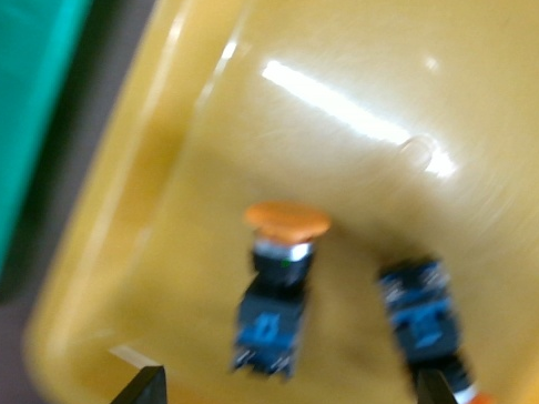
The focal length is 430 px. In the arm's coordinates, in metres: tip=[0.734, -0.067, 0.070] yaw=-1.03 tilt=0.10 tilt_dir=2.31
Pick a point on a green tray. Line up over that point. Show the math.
Green tray: at (27, 0)
Where the gripper would land: (314, 319)
Error right in the picture: about -0.145 m
Error up in the picture: about 0.165 m
Picture right, in the arm's axes = (cos(yaw), sin(yaw)) = (cos(-1.03), sin(-1.03)) = (0.515, -0.857)
Picture up, in the arm's axes = (-sin(yaw), cos(yaw)) = (0.857, 0.515)
Move = error right * picture right + error up * picture up = -0.145 * (0.515, -0.857) + 0.165 * (0.857, 0.515) = (0.067, 0.209) m
Target = tip + move = (0.734, -0.067) + (0.067, 0.209) = (0.801, 0.142) m
Length of the move = sqrt(0.067^2 + 0.209^2) = 0.219 m
Already lined up (within 0.02 m)? 0.219 >= 0.02, so no
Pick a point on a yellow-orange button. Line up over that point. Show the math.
Yellow-orange button: at (285, 222)
Where the gripper would land: (314, 319)
Error right in the picture: about -0.008 m
Error up in the picture: about 0.056 m
Picture right, in the arm's axes = (cos(yaw), sin(yaw)) = (cos(-1.03), sin(-1.03)) = (0.515, -0.857)
Picture up, in the arm's axes = (-sin(yaw), cos(yaw)) = (0.857, 0.515)
Move = error right * picture right + error up * picture up = -0.008 * (0.515, -0.857) + 0.056 * (0.857, 0.515) = (0.044, 0.036) m
Target = tip + move = (0.734, -0.067) + (0.044, 0.036) = (0.778, -0.031) m
Length of the move = sqrt(0.044^2 + 0.036^2) = 0.057 m
Already lined up (within 0.02 m)? 0.057 >= 0.02, so no
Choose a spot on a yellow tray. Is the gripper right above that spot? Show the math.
Yellow tray: at (473, 110)
Where the gripper would land: (314, 319)
Error right in the picture: about 0.077 m
Error up in the picture: about 0.107 m
Picture right, in the arm's axes = (cos(yaw), sin(yaw)) = (cos(-1.03), sin(-1.03)) = (0.515, -0.857)
Picture up, in the arm's axes = (-sin(yaw), cos(yaw)) = (0.857, 0.515)
Move = error right * picture right + error up * picture up = 0.077 * (0.515, -0.857) + 0.107 * (0.857, 0.515) = (0.131, -0.011) m
Target = tip + move = (0.734, -0.067) + (0.131, -0.011) = (0.865, -0.078) m
Length of the move = sqrt(0.131^2 + (-0.011)^2) = 0.131 m
Lined up (within 0.02 m)? 0.131 >= 0.02, so no
